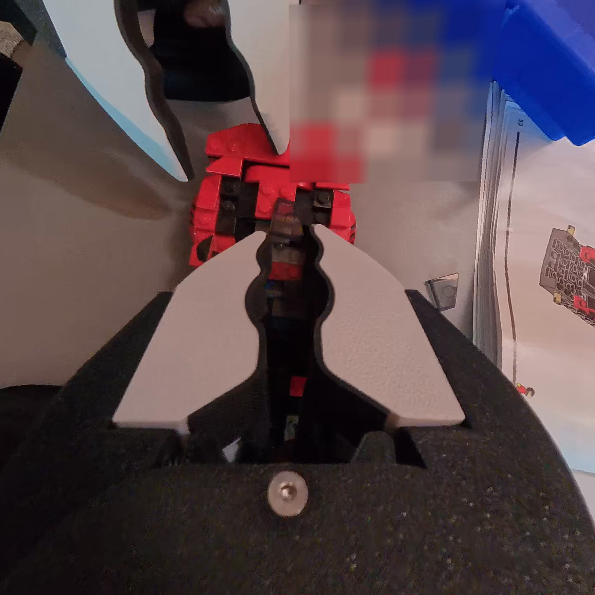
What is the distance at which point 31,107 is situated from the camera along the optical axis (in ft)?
0.542

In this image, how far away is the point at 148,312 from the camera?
0.088m

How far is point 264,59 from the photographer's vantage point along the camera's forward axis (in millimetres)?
107

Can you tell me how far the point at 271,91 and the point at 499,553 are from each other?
13.1cm

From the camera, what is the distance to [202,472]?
55 millimetres

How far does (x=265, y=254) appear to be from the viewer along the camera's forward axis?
12.0 centimetres

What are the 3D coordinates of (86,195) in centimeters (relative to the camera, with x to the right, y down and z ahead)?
(-10.6, -5.2, 16.4)

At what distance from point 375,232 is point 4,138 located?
196 millimetres

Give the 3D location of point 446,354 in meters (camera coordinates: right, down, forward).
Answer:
(0.033, 0.012, 0.078)

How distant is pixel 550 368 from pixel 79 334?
211 millimetres

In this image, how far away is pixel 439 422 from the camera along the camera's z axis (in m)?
0.067

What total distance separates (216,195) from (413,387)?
0.107m

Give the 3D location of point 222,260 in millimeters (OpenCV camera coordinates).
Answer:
(-24, -13, 106)

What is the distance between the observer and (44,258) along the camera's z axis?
0.162 meters

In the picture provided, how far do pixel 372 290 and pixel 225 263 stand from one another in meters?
0.045

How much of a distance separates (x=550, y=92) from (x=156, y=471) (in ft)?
0.645

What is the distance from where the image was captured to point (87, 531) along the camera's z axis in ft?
0.163

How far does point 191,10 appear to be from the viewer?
0.134m

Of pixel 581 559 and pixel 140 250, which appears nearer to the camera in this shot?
pixel 581 559
